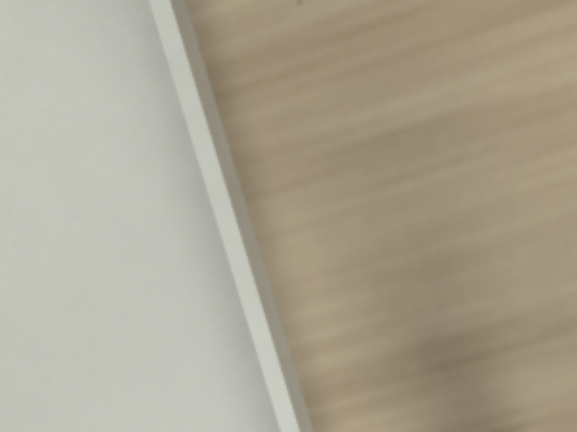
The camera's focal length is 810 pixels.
Q: What's the depth to the tray near (27, 287), in inches?
A: 4.7
Q: distance from camera to the spot at (152, 404), in inches?
A: 4.8
Q: The spot at (299, 356) is how far from the tray near (27, 287), in inches?
A: 1.7
Q: What is the distance between the camera and the spot at (299, 356), in inches?
A: 4.9
Q: What distance separates the spot at (20, 277) from the spot at (91, 408), in inches?
A: 0.9
Q: Find the depth of the spot at (487, 269). In inches, please.
A: 4.8
Q: Depth of the spot at (551, 285) from the viewer, in inches?
A: 4.8
